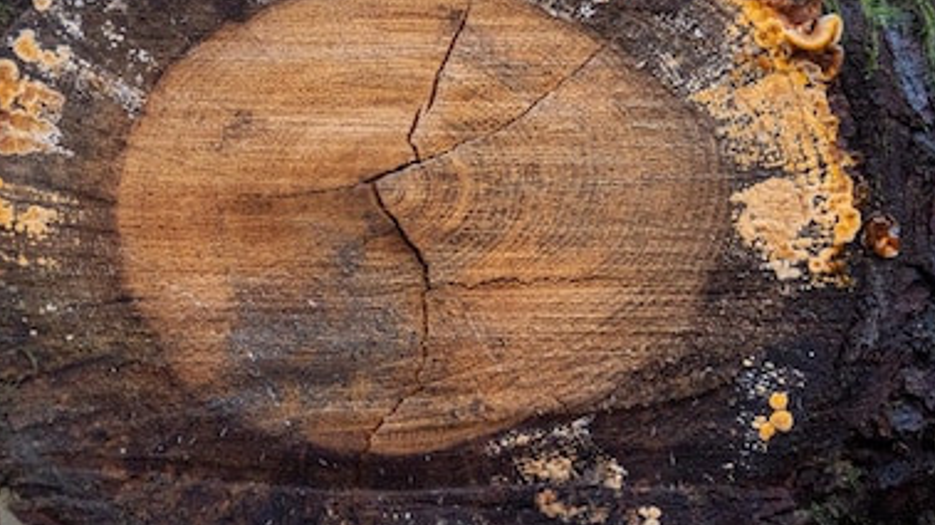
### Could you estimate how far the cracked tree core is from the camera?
About 59.4 cm

